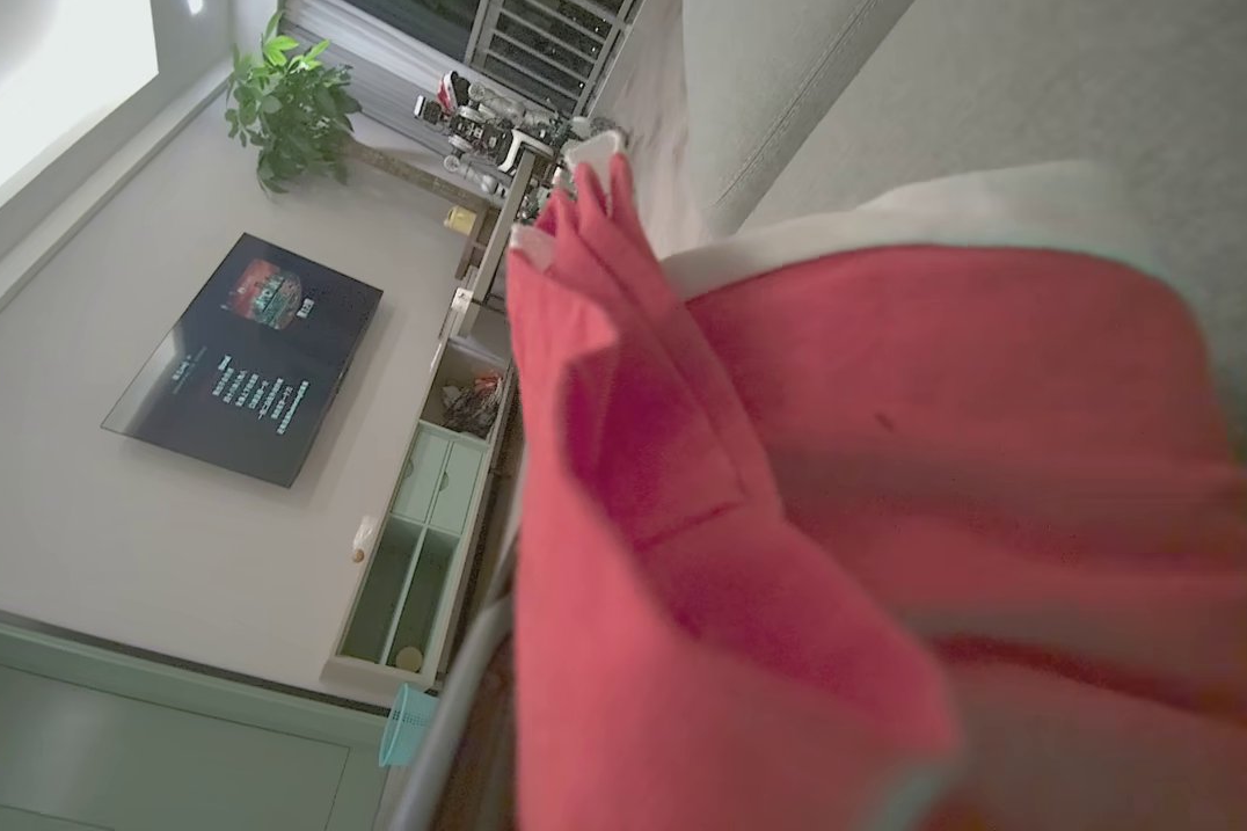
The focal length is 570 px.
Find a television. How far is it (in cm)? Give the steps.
Position in the image: (232, 392)
Opposite edges: (173, 327), (331, 400)
Span in the image = sqrt((331 - 173)^2 + (400 - 327)^2) = 174 px
True span ≈ 75.1 cm
Distance = focal length * true span / span in the image = 570 * 75.1 / 174 = 246.0 cm
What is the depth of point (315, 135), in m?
3.115
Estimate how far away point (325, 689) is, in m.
2.188
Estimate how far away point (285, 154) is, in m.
3.111
